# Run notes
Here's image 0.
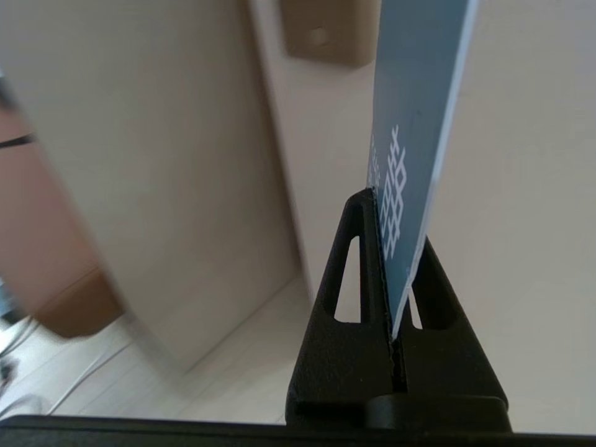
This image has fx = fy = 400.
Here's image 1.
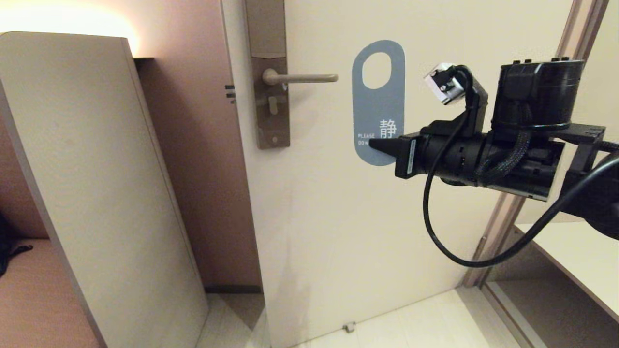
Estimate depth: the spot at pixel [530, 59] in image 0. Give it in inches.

about 9.2 inches

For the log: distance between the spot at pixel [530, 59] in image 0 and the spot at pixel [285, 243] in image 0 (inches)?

about 35.6 inches

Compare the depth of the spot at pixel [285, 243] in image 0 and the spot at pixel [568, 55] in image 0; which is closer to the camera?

the spot at pixel [568, 55] in image 0

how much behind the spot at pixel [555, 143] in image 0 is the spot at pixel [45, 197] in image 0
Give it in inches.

about 26.0 inches

